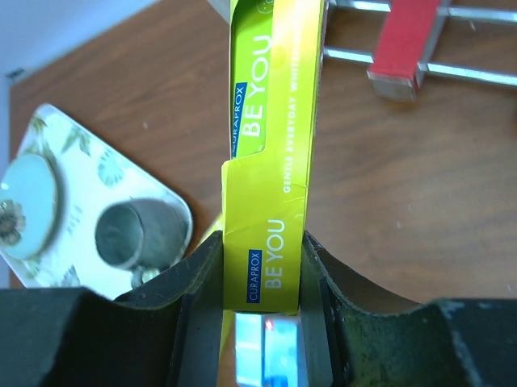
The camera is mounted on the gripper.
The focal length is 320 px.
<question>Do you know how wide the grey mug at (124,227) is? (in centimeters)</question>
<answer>about 11 centimeters</answer>
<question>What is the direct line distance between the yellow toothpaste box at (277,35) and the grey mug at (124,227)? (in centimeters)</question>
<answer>about 36 centimeters</answer>
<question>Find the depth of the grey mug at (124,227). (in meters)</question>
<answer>about 0.41 meters</answer>
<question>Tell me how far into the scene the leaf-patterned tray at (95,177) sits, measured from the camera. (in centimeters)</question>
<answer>about 53 centimeters</answer>
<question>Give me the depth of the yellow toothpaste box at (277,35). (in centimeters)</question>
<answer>about 12 centimeters</answer>
